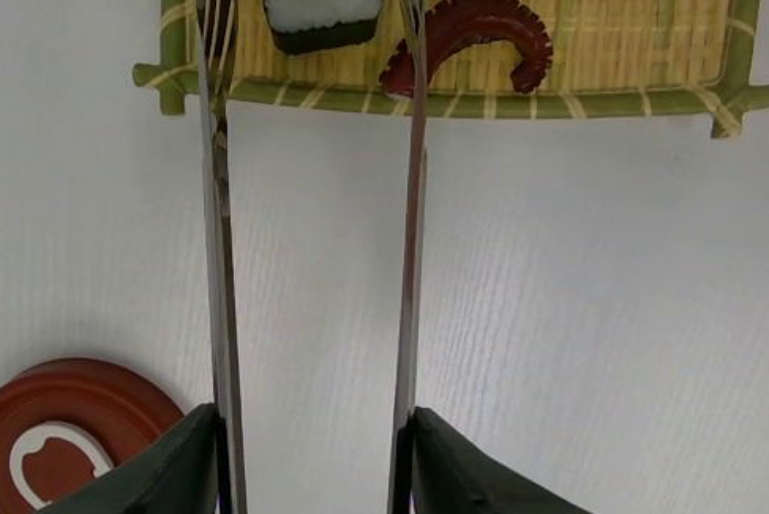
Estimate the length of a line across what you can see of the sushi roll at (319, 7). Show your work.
True span ~ 3.9 cm
Edges: (266, 7), (379, 7)
Span in the image = 379 - 266 = 113 px
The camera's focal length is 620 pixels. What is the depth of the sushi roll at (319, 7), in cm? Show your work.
Distance from the camera = focal length * true span / span in the image = 620 * 3.9 / 113 = 21.4 cm
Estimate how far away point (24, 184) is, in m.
0.263
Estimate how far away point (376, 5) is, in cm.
20.7
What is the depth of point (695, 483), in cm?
27.0
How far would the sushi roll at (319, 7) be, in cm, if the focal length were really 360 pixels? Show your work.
Distance from the camera = focal length * true span / span in the image = 360 * 3.9 / 113 = 12.4 cm
